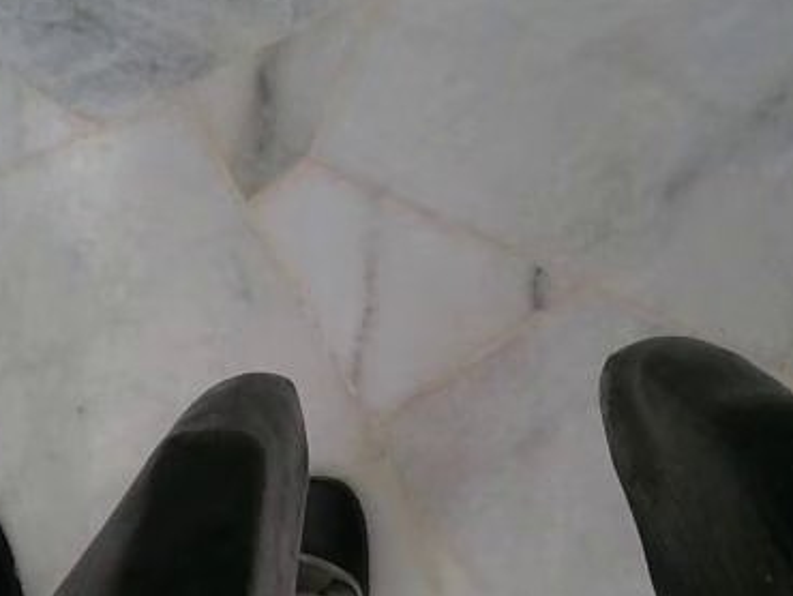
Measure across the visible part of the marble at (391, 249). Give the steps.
Real size ≈ 16.7 cm
Edge pixels: (340, 176), (467, 357)
Size in pixels = √((467 − 340)² + (357 − 176)²) = 221 px
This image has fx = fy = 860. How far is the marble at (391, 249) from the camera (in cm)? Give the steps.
Depth = focal length × real size / size in pixels = 860 × 16.7 / 221 = 65.0 cm
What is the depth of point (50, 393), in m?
0.67
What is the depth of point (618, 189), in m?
0.64
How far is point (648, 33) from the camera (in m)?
0.64
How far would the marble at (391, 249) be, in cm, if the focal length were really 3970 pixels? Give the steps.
Depth = focal length × real size / size in pixels = 3970 × 16.7 / 221 = 300.0 cm
